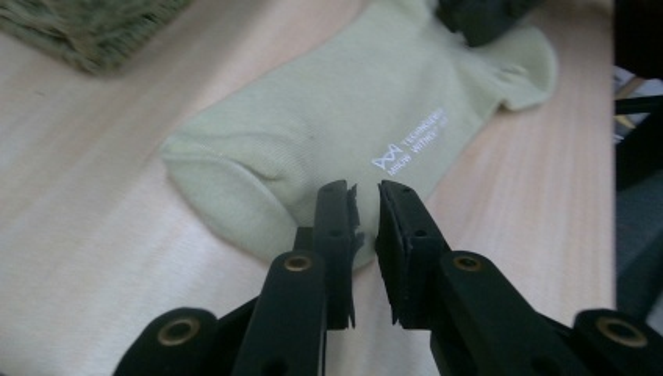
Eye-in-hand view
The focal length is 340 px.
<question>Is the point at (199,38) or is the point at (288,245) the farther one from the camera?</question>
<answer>Farther: the point at (199,38)</answer>
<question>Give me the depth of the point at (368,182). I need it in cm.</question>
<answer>I'd estimate 10.6 centimetres.</answer>
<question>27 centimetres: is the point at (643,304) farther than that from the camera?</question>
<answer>no</answer>
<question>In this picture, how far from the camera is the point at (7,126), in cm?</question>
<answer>The point at (7,126) sits about 10.0 centimetres away.</answer>
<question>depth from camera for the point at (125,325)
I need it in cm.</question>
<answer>The camera is 8.8 centimetres from the point at (125,325).</answer>
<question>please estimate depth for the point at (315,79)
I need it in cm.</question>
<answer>I'd estimate 12.5 centimetres.</answer>
